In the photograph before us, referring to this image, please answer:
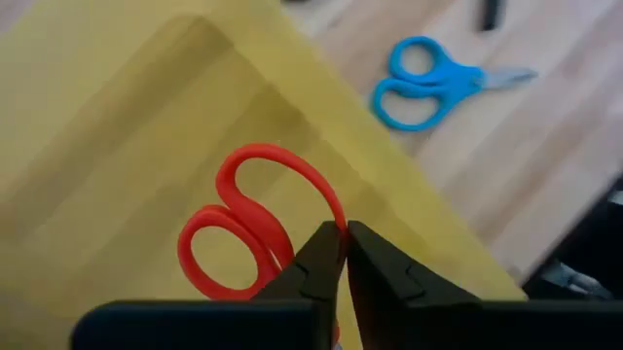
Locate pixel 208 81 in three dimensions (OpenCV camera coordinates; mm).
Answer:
(-53, -49, 157)

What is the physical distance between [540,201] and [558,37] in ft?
0.421

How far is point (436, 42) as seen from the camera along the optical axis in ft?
0.618

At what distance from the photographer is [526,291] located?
28.5 cm

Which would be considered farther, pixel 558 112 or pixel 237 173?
pixel 558 112

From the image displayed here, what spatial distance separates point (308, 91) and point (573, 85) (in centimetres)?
21.7

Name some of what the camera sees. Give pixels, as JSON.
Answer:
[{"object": "red plastic-handled scissors", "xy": [255, 226]}]

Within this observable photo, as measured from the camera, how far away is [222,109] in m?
0.163

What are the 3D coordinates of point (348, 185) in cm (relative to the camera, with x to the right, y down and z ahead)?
(2.2, 0.4, 19.7)

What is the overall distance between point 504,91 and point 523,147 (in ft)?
0.163

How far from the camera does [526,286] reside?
11.22 inches

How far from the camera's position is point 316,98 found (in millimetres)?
178

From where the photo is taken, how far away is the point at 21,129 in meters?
0.139

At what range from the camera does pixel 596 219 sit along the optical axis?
290 mm

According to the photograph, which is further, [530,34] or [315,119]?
[530,34]

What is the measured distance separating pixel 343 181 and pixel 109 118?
0.128 meters

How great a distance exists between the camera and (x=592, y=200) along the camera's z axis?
286 millimetres

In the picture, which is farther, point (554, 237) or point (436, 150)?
point (554, 237)
